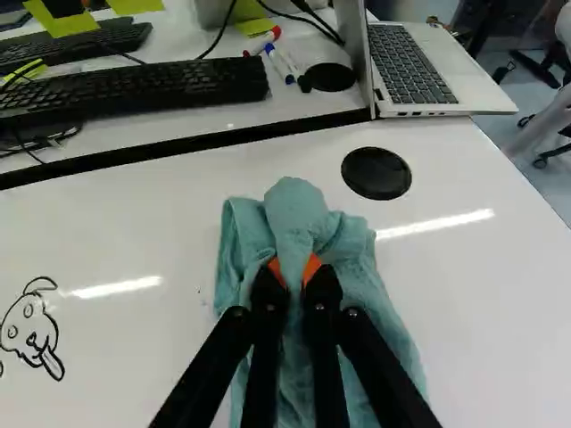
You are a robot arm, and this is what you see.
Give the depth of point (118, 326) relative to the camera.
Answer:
7.6 in.
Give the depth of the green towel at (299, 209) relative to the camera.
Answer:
6.7 in.
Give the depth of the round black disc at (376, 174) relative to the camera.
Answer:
10.9 in.
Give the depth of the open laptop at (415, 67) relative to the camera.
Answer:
14.5 in.
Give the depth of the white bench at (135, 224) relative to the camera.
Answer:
9.6 in.
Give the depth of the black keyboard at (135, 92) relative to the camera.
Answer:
12.1 in.
